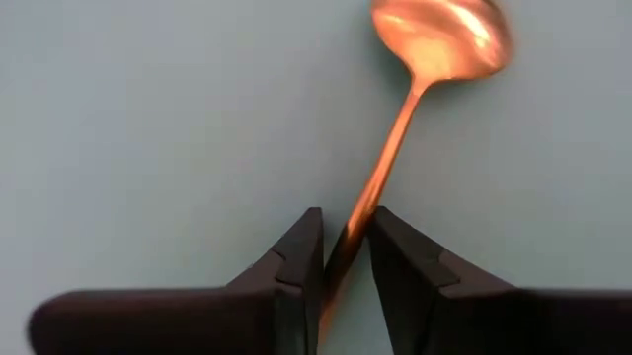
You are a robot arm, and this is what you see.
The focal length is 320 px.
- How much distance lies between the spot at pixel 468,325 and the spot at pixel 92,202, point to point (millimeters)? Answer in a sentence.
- The actual distance between the spot at pixel 468,325 and the spot at pixel 92,202 is close to 116 mm.
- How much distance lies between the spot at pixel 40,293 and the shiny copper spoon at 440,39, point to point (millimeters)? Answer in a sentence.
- The actual distance between the spot at pixel 40,293 and the shiny copper spoon at 440,39 is close to 152 mm.
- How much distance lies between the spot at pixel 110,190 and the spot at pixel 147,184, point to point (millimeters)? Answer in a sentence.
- The actual distance between the spot at pixel 110,190 and the spot at pixel 147,184 is close to 13 mm.
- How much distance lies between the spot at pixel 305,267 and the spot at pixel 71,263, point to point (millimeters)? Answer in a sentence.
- The actual distance between the spot at pixel 305,267 and the spot at pixel 71,263 is close to 88 mm.
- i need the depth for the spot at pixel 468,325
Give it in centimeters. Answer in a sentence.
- Measured from the camera, the spot at pixel 468,325 is 5.1 cm away.
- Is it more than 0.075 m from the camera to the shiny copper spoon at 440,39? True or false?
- true
